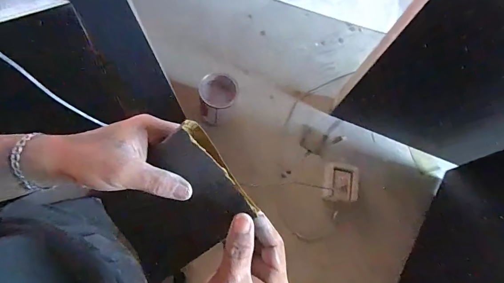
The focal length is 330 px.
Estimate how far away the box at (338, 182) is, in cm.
139.6
